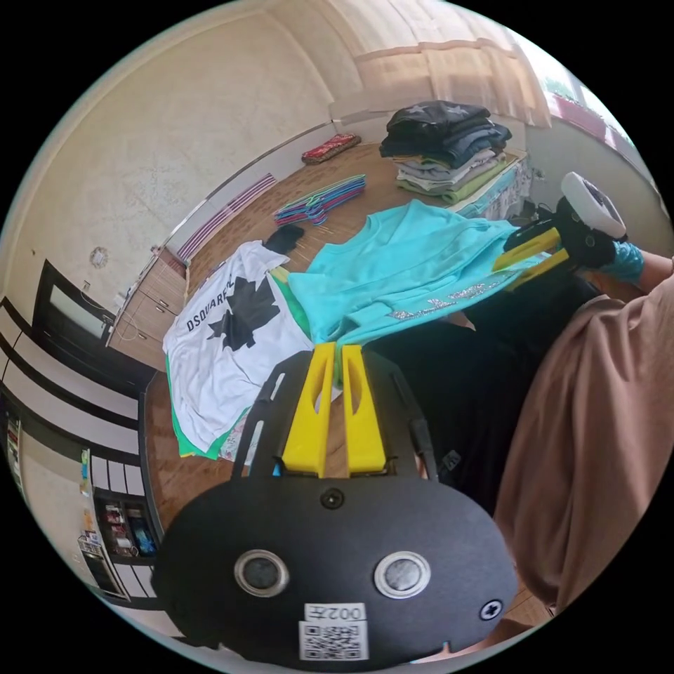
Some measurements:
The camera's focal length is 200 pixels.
The camera sees the surface at (338, 262) at a depth of 22.1 inches.
The camera sees the surface at (496, 401) at a depth of 7.8 inches.
The camera sees the surface at (454, 390) at a depth of 9.5 inches.
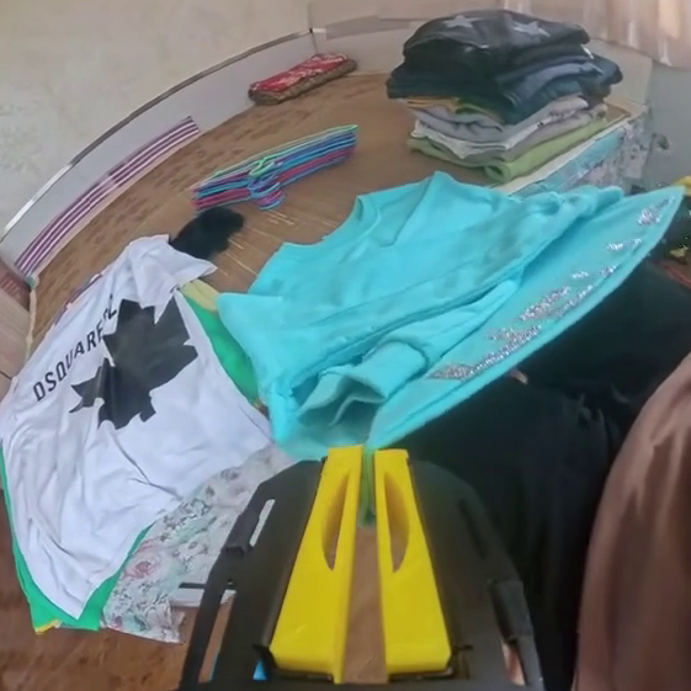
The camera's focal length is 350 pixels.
The camera sees the surface at (500, 166) at a depth of 27.4 inches.
The camera sees the surface at (540, 392) at a depth of 12.7 inches.
The camera sees the surface at (307, 586) at a depth of 2.5 inches.
